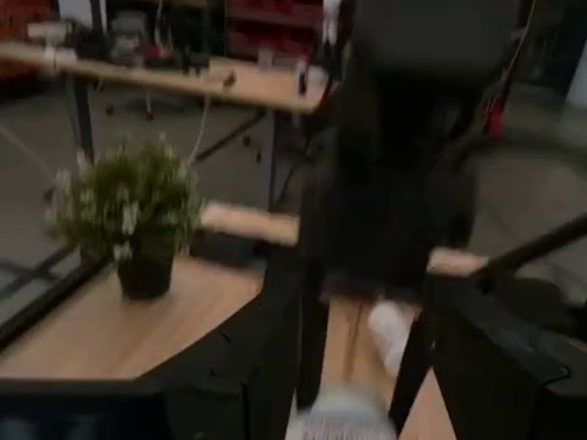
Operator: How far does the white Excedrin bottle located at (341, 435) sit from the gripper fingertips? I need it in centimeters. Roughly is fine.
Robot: 13 cm.
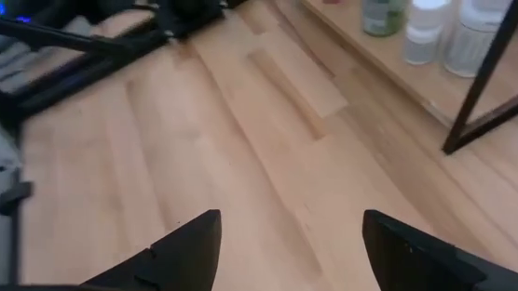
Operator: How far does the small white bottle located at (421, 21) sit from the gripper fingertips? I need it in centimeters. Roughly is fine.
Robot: 28 cm.
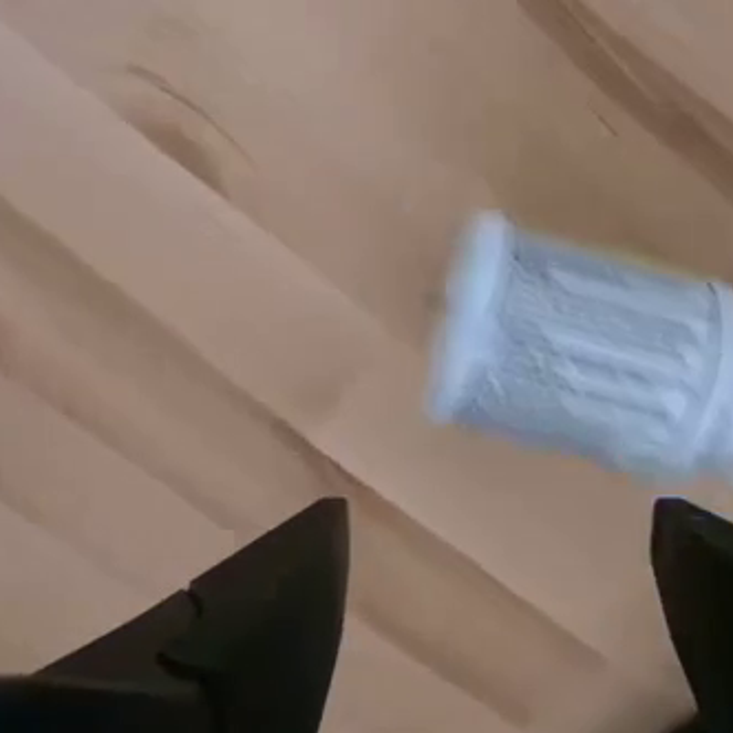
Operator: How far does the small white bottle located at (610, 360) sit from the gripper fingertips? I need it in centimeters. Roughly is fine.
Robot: 6 cm.
